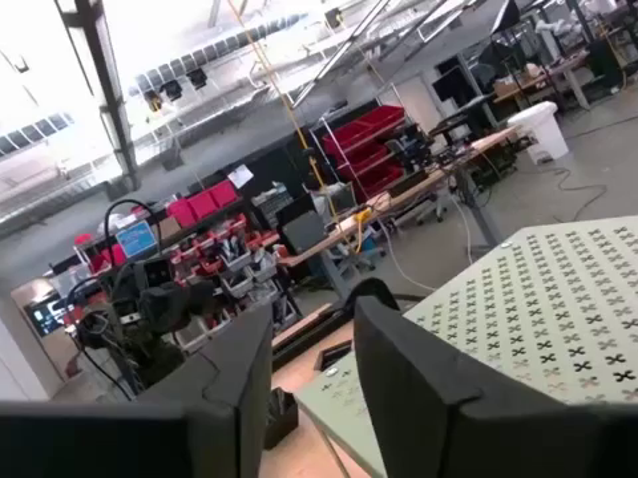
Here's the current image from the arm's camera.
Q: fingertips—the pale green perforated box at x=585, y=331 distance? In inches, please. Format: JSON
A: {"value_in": 6.3}
